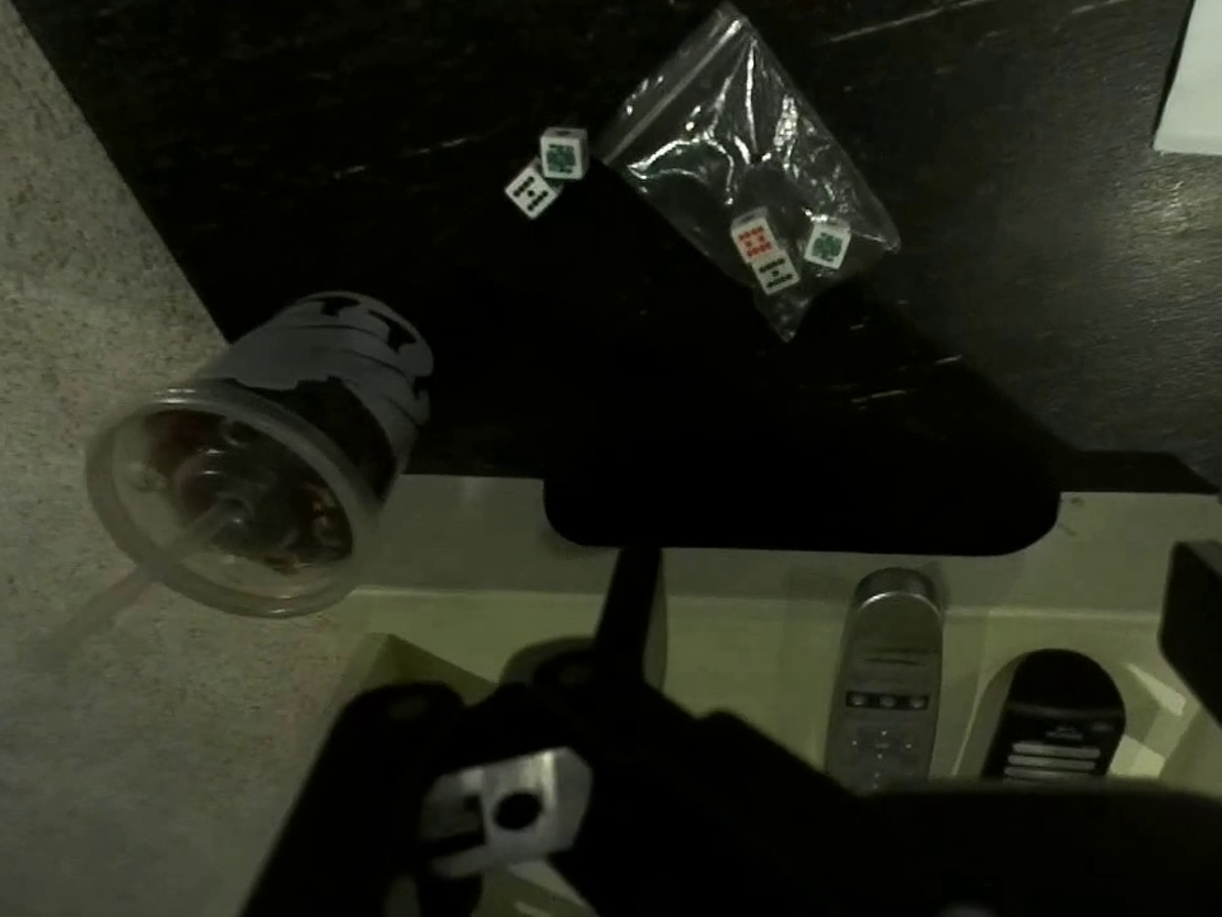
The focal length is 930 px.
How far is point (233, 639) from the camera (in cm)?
129.4
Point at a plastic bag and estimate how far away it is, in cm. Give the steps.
Location: (718, 144)
Edges: (657, 72), (855, 273)
Size in the image = sqrt((855 - 657)^2 + (273 - 72)^2) = 282 px
Actual size ≈ 11.4 cm
Depth = focal length * actual size / size in the image = 930 * 11.4 / 282 = 37.6 cm
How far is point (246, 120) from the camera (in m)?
0.405
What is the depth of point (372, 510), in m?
0.325
